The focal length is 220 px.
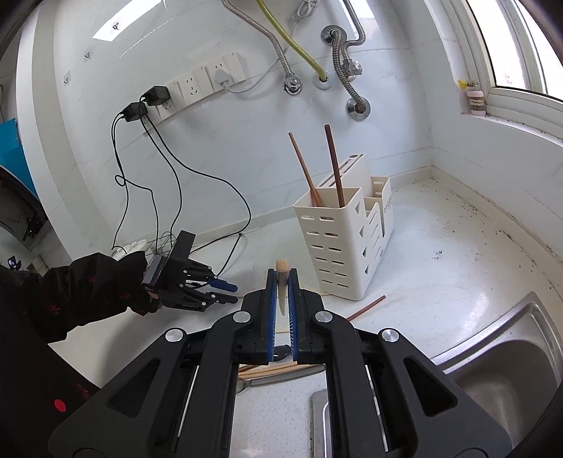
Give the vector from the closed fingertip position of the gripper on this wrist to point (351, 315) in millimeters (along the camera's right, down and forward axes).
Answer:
(105, 101, 161)

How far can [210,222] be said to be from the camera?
64.8cm

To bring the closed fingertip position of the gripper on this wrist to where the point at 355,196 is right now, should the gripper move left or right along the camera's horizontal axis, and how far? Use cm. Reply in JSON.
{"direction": "right", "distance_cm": 8.9}

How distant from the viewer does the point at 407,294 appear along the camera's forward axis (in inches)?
10.98

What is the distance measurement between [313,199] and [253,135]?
0.30 m

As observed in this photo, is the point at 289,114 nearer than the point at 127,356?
No

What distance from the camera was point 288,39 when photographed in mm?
354

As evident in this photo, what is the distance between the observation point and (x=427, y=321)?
0.739 feet

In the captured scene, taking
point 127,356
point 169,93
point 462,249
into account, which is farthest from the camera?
point 169,93

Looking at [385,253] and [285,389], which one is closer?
[285,389]

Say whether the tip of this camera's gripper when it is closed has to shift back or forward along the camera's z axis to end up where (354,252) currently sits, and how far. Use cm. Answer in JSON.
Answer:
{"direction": "forward", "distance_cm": 13.1}

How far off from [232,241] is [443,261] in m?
0.53

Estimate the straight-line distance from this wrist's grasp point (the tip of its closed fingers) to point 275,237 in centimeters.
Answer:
43.1

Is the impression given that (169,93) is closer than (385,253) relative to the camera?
No

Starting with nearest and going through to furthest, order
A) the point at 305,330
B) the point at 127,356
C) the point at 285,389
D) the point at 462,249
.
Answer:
the point at 305,330, the point at 285,389, the point at 462,249, the point at 127,356

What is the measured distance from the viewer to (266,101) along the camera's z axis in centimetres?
47.3

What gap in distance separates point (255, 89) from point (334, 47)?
21.8 cm

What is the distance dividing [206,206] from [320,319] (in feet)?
1.98

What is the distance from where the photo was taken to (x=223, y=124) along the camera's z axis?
0.50 m

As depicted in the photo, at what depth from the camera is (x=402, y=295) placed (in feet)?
0.93

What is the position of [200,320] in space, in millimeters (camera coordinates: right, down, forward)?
(-158, 194, 379)

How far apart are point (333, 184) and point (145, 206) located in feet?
2.04

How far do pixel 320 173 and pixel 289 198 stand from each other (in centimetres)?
11.0

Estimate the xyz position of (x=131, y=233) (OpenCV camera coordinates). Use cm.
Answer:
(-57.0, 4.0, 68.8)

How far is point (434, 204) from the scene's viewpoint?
16.94 inches

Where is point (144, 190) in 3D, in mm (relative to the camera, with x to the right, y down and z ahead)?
(-443, -104, 601)

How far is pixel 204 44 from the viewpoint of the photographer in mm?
387
